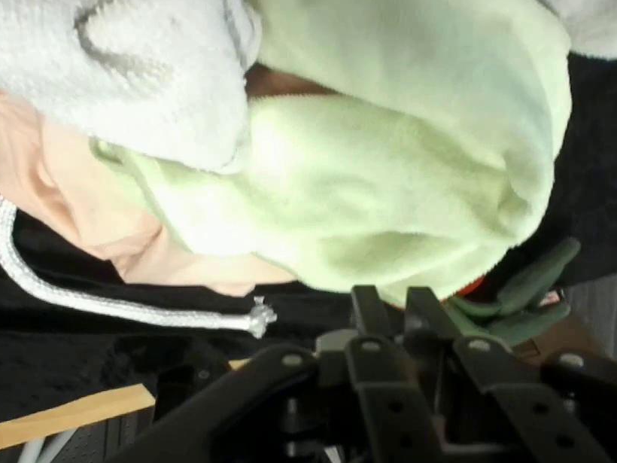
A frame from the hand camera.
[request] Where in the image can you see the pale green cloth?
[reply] (381, 176)
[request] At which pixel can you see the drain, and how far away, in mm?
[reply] not in view
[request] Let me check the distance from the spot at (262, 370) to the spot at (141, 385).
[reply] 397 mm
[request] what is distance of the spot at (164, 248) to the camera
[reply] 310 mm
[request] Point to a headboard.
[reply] not visible
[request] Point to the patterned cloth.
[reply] not in this picture
